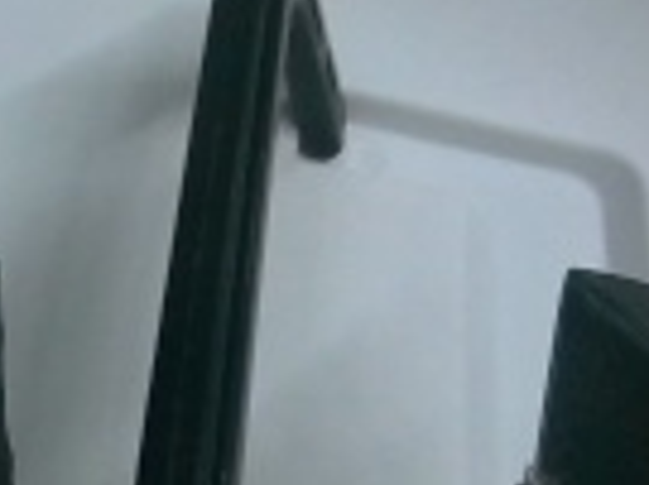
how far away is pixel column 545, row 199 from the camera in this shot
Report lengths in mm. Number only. 184
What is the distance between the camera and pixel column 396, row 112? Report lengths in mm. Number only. 182
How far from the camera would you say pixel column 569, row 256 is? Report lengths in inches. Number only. 7.0
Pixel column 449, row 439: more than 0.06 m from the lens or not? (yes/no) yes
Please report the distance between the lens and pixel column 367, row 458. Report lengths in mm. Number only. 144
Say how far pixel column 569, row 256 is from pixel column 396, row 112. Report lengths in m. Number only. 0.037
